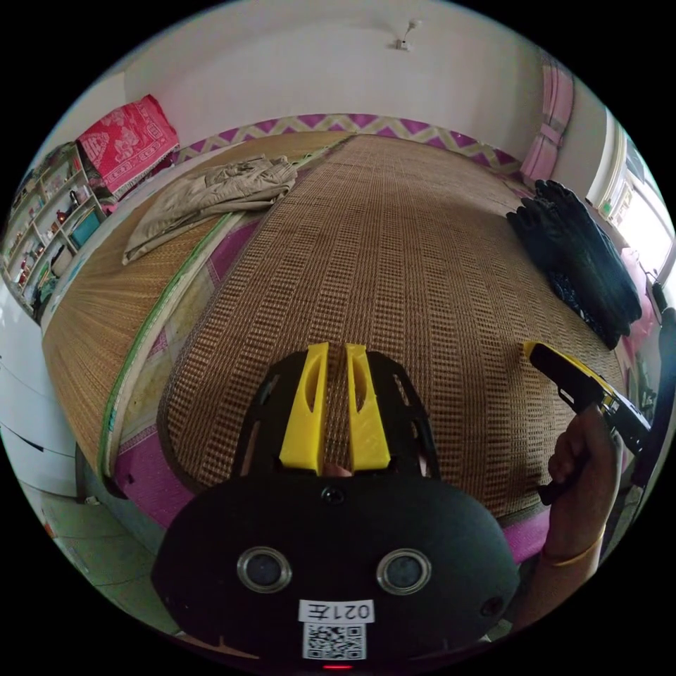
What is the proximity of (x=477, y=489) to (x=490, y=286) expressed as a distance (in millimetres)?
293

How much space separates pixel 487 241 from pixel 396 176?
361mm

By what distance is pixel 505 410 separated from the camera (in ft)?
0.583

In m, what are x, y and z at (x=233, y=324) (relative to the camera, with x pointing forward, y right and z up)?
(0.219, -0.130, 0.022)

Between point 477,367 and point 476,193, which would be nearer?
point 477,367

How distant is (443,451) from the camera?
0.535 feet

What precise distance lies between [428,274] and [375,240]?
0.333 feet

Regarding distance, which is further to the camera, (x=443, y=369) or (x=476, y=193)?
(x=476, y=193)

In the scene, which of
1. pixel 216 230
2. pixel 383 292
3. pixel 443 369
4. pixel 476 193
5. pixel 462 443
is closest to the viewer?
pixel 462 443

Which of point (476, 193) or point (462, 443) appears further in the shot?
point (476, 193)

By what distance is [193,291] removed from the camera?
26.5 cm

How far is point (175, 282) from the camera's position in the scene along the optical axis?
24.2cm

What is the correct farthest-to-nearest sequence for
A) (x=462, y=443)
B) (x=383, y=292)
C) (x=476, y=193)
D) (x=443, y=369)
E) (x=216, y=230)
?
(x=476, y=193) > (x=216, y=230) > (x=383, y=292) > (x=443, y=369) > (x=462, y=443)

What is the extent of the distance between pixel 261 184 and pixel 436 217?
38.0cm

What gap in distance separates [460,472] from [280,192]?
1.761 ft

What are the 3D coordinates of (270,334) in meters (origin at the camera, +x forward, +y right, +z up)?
(0.214, -0.078, 0.009)

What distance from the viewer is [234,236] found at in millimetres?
321

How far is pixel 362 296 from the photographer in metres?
0.240

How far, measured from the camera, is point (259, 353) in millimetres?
203

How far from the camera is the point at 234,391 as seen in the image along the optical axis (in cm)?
18.4

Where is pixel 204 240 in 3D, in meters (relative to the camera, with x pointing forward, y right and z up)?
(0.280, -0.247, 0.186)

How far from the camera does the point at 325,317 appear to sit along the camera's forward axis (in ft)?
0.739

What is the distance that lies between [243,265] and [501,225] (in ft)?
2.043
